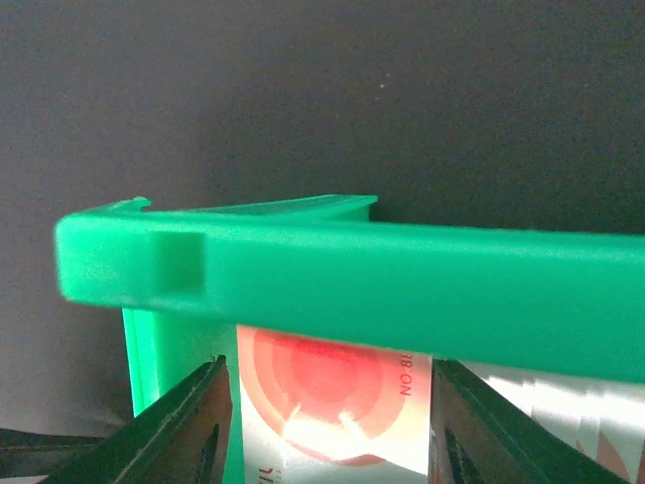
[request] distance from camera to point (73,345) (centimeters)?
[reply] 16.2 cm
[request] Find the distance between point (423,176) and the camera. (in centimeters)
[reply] 10.8 cm
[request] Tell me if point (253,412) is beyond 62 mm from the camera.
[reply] yes
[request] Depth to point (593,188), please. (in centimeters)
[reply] 9.6 cm
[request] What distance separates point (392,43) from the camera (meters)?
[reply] 0.105 m
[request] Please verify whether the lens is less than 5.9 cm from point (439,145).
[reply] no
